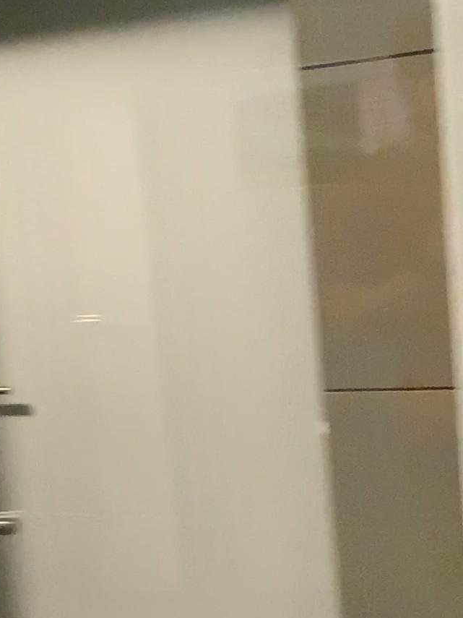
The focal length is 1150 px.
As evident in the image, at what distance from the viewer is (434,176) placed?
174cm

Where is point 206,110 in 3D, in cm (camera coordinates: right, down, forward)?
(-5, -40, 236)

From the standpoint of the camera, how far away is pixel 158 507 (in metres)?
2.51

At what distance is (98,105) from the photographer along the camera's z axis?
2.43m

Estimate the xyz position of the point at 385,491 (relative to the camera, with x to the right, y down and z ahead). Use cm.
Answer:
(24, 29, 183)

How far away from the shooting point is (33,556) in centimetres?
263

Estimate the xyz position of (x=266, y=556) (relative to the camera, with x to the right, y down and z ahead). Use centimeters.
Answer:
(7, 52, 245)

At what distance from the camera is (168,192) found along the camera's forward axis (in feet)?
7.90

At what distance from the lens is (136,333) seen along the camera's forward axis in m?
2.47

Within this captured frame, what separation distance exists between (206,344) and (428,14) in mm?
1144

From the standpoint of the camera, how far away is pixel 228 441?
2.44m

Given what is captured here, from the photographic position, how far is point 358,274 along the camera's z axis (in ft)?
6.02

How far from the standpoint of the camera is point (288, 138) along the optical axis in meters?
2.33
